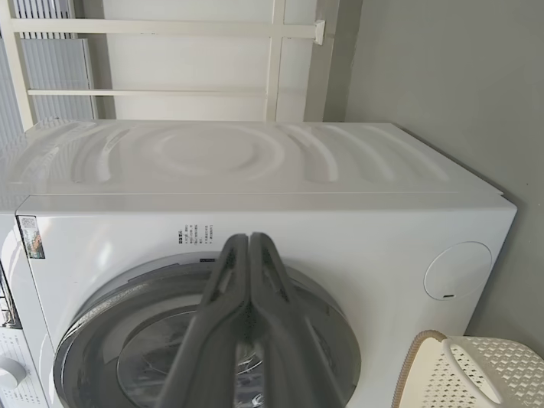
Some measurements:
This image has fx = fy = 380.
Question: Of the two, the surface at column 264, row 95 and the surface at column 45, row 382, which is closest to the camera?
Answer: Looks like the surface at column 45, row 382.

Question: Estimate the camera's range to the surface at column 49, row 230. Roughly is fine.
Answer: I'd say 412mm.

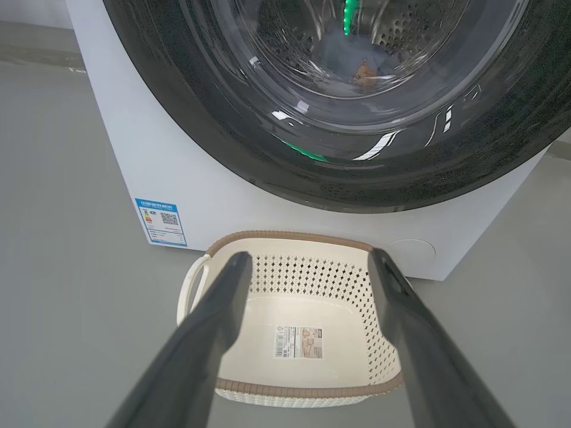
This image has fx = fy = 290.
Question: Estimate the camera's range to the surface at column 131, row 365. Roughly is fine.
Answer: I'd say 421mm.

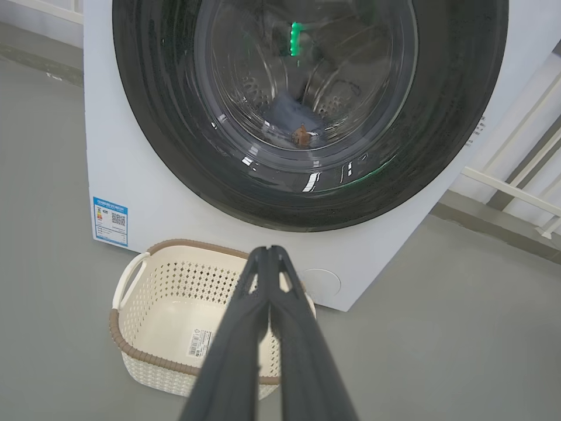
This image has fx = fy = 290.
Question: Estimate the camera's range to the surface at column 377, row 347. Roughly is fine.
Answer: I'd say 628mm.

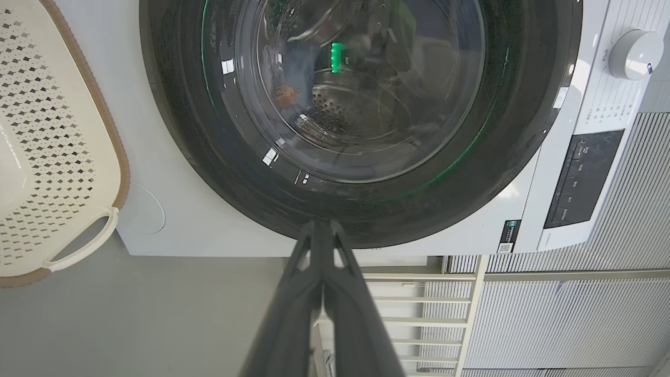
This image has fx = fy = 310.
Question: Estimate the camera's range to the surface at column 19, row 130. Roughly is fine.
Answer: I'd say 362mm.

